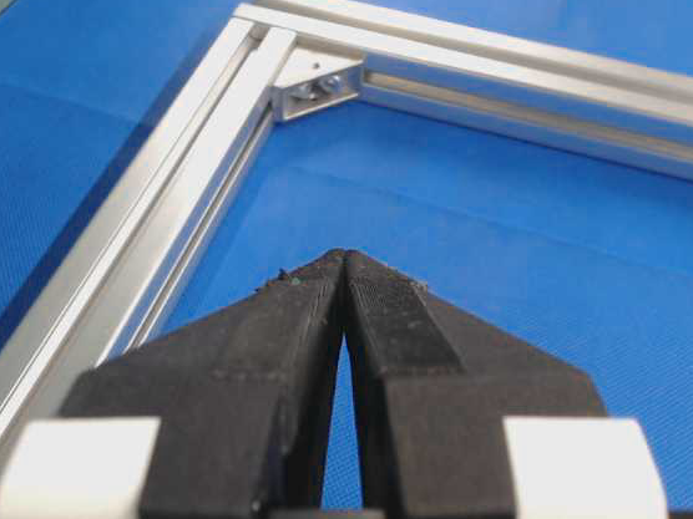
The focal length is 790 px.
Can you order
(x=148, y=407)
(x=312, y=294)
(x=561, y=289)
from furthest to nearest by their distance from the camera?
(x=561, y=289)
(x=312, y=294)
(x=148, y=407)

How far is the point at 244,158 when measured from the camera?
30.5 cm

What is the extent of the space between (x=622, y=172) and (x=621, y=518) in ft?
0.934

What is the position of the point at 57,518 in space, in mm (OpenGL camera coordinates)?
(-23, -20, -62)

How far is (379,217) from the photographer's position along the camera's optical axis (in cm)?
30.2

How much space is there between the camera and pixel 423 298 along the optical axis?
0.115 metres

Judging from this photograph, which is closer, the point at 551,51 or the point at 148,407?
the point at 148,407

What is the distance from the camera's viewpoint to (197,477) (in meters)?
0.064

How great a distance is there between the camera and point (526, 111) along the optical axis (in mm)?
329

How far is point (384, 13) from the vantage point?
0.343m

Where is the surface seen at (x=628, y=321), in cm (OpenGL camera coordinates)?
(9.9, -2.2, -27.9)

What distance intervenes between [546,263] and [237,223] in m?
0.115

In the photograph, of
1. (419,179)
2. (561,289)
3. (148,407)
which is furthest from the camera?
(419,179)

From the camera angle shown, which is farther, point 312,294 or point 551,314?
point 551,314

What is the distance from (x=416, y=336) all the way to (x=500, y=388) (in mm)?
21

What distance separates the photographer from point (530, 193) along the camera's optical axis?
0.315 m

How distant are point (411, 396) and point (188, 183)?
0.694 ft

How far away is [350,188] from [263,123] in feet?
0.147

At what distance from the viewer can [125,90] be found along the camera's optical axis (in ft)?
1.115

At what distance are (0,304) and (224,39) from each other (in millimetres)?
138

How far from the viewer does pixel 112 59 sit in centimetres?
35.2

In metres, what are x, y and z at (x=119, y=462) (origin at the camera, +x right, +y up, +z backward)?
(-0.019, -0.017, -0.066)

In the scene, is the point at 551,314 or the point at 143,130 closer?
the point at 551,314
